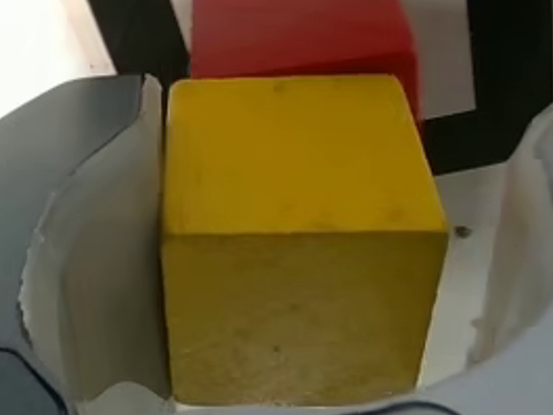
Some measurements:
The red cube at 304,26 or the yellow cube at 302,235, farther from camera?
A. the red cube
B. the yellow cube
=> A.
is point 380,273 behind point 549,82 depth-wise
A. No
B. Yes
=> A.
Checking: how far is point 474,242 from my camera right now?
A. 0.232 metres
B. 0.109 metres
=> A.
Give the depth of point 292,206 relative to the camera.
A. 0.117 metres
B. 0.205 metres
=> A.
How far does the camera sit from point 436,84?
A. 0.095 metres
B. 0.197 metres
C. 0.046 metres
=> B.
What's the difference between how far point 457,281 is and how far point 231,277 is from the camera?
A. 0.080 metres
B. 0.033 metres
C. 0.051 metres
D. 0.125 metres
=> D.
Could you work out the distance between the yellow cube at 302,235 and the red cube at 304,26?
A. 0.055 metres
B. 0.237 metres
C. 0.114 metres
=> A.
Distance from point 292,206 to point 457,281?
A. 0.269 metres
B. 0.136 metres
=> B.
